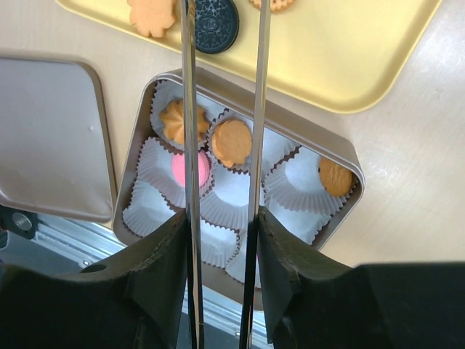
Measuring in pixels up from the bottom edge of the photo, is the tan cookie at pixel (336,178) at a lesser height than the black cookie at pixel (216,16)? yes
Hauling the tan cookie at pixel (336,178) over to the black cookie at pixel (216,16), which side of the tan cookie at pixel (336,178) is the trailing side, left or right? right
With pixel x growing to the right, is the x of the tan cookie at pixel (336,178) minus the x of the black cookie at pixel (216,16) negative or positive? positive
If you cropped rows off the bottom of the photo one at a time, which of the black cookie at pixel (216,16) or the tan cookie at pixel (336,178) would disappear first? the tan cookie
